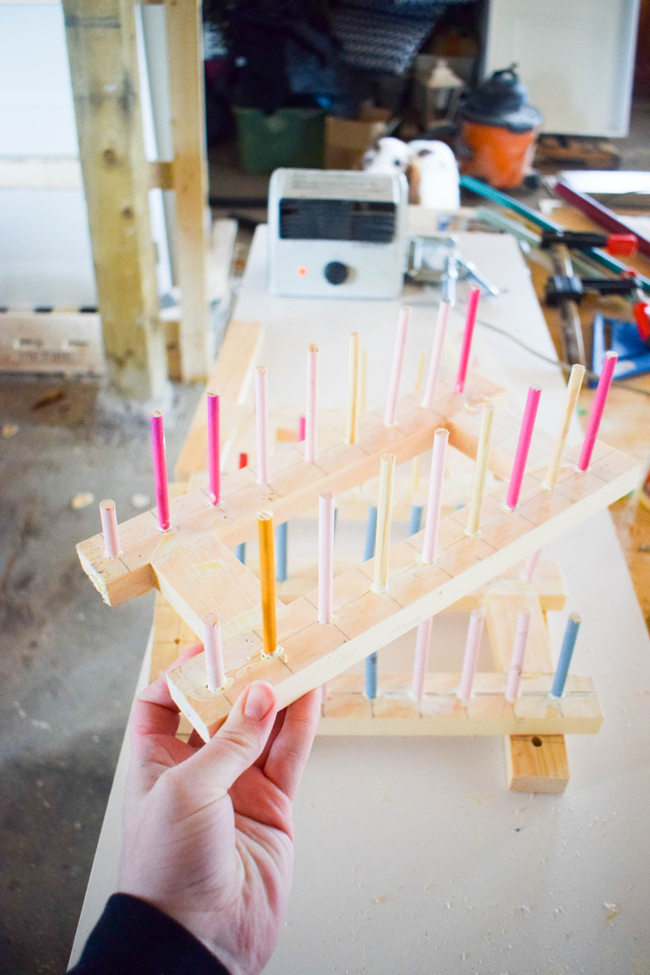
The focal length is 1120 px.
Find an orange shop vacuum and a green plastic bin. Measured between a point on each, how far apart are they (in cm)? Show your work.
Orange shop vacuum: pixel (498, 131), depth ≈ 398.5 cm
Green plastic bin: pixel (280, 138), depth ≈ 435.7 cm
Gap in the image plane ≈ 79.6 cm
Depth gap = 435.7 − 398.5 = 37.2 cm
Distance = √(gap in the image plane² + depth gap²) = √(79.6² + 37.2²) = 87.9 cm
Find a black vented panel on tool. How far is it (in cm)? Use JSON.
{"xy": [337, 220], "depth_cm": 234.4}
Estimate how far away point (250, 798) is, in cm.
137.4
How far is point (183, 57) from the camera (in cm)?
238.8
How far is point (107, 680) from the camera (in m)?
2.165
